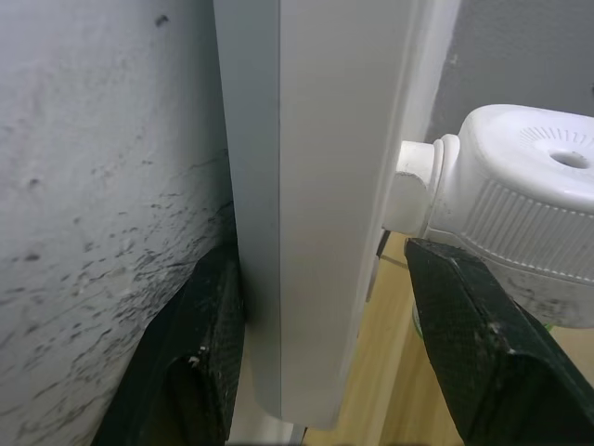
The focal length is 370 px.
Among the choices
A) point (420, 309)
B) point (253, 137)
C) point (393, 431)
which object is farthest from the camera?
point (393, 431)

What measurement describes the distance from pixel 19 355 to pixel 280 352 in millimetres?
56

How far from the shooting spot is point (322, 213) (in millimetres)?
69

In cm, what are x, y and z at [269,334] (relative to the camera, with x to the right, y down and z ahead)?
(-0.6, 2.8, 9.0)

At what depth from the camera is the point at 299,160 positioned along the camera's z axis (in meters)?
0.06

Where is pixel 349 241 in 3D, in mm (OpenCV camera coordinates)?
(11, 4, 72)

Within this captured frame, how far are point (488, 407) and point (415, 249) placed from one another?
0.04 m

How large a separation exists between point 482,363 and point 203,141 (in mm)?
68

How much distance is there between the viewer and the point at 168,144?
6.9 cm

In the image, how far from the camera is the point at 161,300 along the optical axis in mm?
71

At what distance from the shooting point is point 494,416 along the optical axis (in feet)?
0.20

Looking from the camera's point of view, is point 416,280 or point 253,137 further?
point 416,280

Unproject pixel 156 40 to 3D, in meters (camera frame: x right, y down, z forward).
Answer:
(-0.023, -0.029, 0.060)

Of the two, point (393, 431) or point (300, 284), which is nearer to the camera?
point (300, 284)

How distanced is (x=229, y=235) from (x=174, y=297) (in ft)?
0.07

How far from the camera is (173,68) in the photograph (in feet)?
0.21

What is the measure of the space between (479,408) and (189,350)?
5.1 cm

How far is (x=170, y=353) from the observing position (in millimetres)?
61

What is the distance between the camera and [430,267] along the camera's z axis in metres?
0.08

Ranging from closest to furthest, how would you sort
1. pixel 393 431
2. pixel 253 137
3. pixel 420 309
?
1. pixel 253 137
2. pixel 420 309
3. pixel 393 431

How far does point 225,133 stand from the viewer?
0.08 m

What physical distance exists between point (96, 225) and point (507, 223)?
0.09m

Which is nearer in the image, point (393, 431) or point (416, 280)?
point (416, 280)
